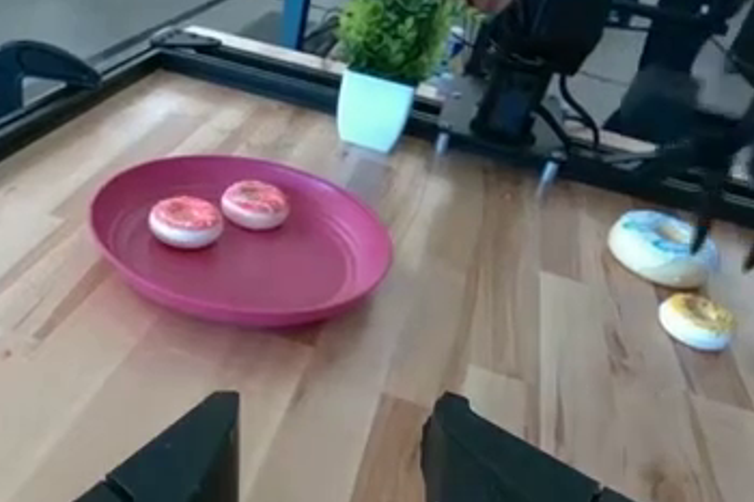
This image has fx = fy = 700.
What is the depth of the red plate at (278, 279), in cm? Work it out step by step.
True span ≈ 19.6 cm
Edges: (91, 218), (387, 263)
Span in pixels = √((387 - 91)² + (263 - 218)²) = 299 px
Depth = focal length · true span / span in pixels = 700 · 19.6 / 299 = 45.9 cm
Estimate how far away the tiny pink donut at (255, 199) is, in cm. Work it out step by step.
True span ≈ 4.6 cm
Edges: (222, 205), (287, 205)
Span in pixels = 287 - 222 = 65 px
Depth = focal length · true span / span in pixels = 700 · 4.6 / 65 = 49.5 cm
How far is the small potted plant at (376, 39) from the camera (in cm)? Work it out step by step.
True span ≈ 9.7 cm
Edges: (338, 19), (433, 69)
Span in pixels = √((433 - 338)² + (69 - 19)²) = 107 px
Depth = focal length · true span / span in pixels = 700 · 9.7 / 107 = 63.5 cm
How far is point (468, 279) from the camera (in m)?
0.500
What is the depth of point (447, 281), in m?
0.493
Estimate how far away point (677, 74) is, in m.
0.444
